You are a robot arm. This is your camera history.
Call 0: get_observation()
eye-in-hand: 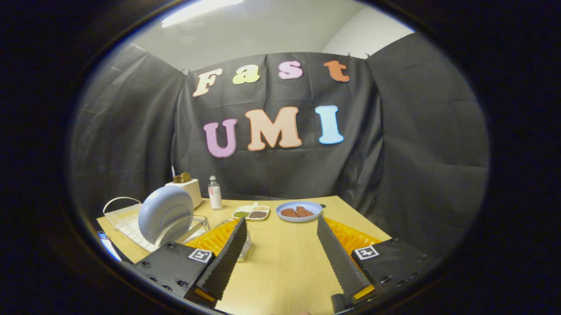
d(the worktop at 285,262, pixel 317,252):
100 millimetres.
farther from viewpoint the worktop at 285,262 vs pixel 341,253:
The worktop at 285,262.
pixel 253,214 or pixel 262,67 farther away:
Pixel 262,67.
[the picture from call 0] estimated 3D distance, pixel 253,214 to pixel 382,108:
1147 millimetres.
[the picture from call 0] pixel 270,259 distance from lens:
294 millimetres.
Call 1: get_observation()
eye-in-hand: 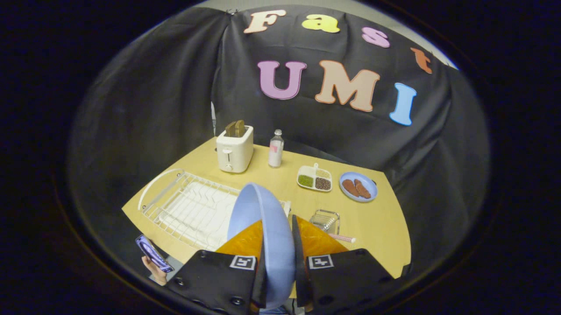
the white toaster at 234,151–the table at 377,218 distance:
673 millimetres.
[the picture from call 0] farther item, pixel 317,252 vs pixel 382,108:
Pixel 382,108.
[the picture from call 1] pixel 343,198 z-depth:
556 millimetres.
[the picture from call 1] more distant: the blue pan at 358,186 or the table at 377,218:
The blue pan.
